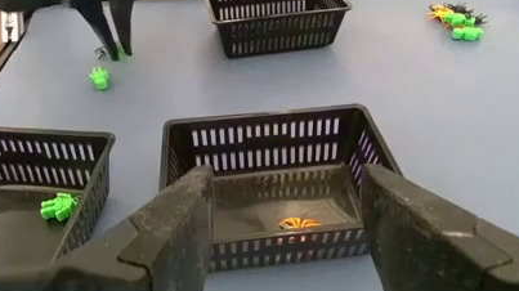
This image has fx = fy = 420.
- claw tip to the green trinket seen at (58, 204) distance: 25.3 cm.
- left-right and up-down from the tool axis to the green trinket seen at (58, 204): 15.0 cm to the left; 11.1 cm down.
